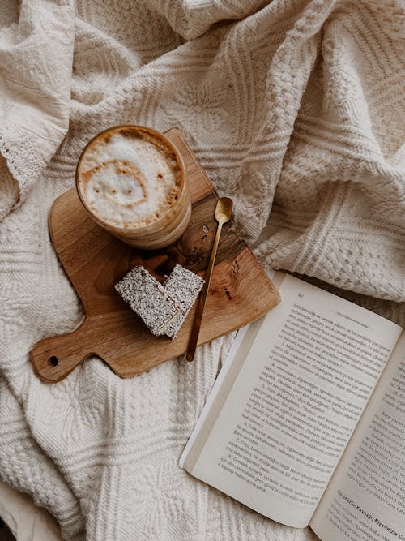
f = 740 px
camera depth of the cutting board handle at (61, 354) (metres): 0.65
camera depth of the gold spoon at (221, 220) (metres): 0.66
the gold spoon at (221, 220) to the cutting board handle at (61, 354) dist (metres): 0.18
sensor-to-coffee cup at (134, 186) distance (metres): 0.58
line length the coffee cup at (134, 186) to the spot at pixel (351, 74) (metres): 0.21
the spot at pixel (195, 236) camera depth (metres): 0.66
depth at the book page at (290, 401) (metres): 0.66
